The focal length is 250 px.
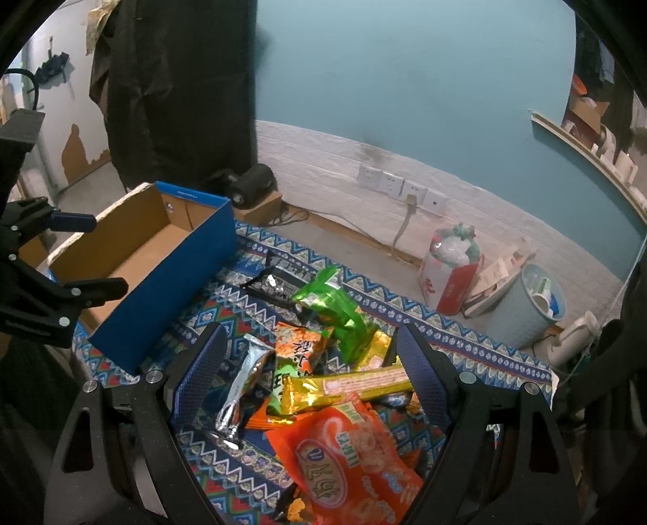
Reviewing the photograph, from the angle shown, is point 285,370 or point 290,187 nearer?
point 285,370

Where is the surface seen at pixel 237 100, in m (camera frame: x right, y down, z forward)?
(-0.299, -0.639, 0.806)

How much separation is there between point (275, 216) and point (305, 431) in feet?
3.351

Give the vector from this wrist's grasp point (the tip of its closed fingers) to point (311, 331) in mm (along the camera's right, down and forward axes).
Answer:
(-3, 55, 186)

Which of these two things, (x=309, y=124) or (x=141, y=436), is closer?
(x=141, y=436)

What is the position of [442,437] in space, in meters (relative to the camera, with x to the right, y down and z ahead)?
(0.182, 0.248, 0.249)

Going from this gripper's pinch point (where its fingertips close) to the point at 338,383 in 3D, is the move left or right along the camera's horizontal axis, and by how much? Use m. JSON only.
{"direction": "right", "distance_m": 0.026}

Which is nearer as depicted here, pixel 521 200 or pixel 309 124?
pixel 521 200

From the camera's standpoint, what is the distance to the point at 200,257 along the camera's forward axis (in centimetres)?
36.2

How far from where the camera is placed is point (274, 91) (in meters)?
0.821

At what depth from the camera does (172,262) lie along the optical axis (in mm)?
300

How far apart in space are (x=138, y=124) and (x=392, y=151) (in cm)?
85.9

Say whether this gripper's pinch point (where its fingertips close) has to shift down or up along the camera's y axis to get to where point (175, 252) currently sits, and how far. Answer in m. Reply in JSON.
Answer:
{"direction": "up", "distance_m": 0.049}

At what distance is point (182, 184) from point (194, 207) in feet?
1.661

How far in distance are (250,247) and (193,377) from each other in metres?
0.403

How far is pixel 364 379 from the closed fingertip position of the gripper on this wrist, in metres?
0.158

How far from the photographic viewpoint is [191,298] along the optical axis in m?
0.372

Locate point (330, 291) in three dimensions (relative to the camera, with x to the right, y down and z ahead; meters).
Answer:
(0.023, 0.039, 0.323)

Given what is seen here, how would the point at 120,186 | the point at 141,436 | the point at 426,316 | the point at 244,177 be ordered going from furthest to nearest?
the point at 120,186 → the point at 244,177 → the point at 426,316 → the point at 141,436

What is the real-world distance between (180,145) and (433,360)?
3.067 ft

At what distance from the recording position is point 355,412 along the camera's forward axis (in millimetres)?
200

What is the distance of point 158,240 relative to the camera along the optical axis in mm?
474

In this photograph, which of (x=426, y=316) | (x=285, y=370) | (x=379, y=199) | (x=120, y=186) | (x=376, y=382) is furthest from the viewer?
(x=120, y=186)

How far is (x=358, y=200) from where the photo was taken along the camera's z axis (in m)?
0.956

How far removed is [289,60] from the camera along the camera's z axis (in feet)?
2.302

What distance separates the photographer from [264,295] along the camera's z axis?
356 millimetres

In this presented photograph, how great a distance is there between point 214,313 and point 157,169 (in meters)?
0.655
